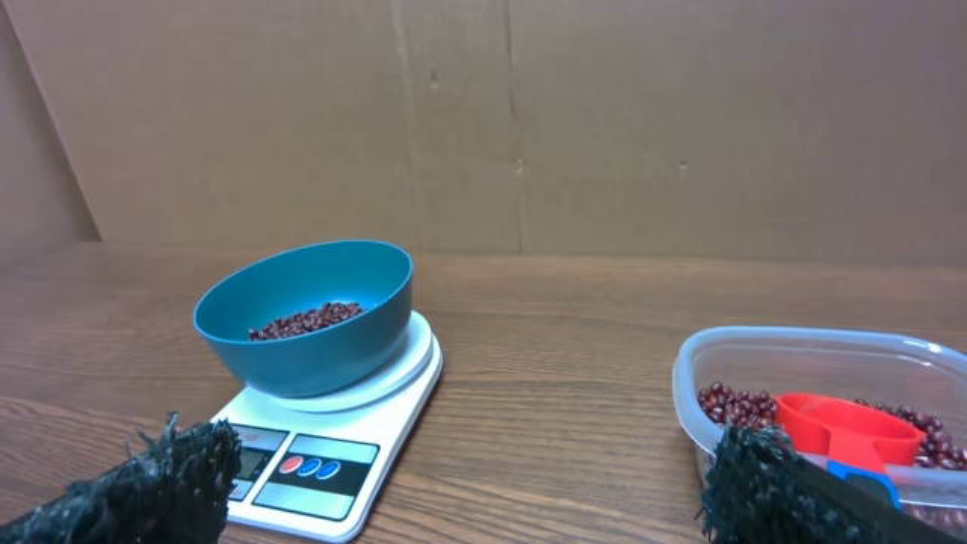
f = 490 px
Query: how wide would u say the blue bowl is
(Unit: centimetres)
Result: 13.6
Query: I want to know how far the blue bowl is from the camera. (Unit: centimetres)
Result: 47.0
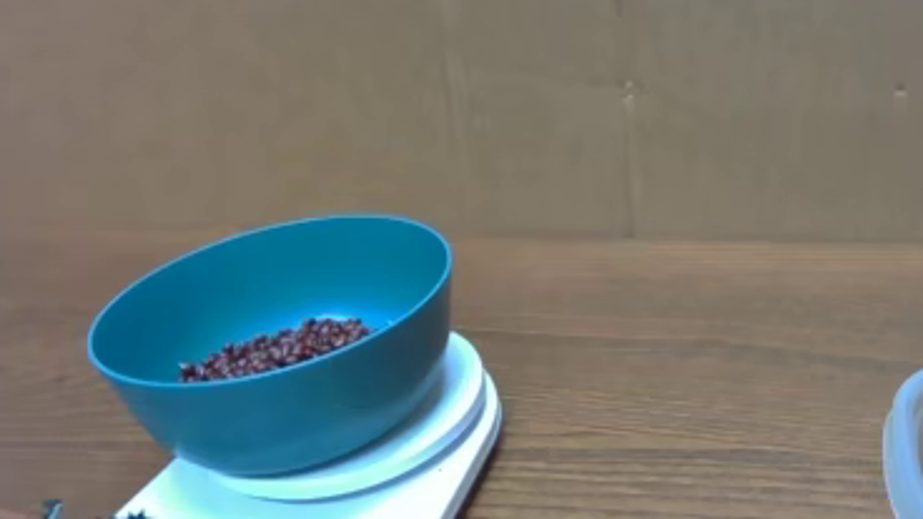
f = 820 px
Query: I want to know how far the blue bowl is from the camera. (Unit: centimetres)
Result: 47.0
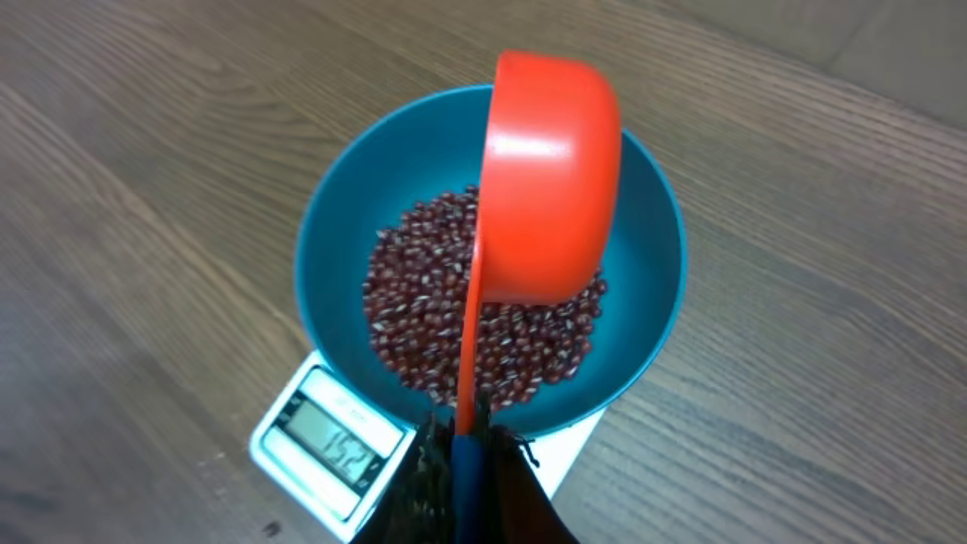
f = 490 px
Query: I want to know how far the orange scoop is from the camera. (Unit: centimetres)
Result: 9.9
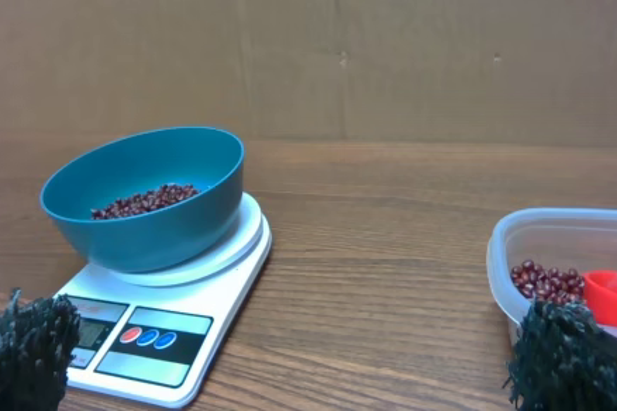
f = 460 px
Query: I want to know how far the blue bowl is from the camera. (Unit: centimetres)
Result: 32.7
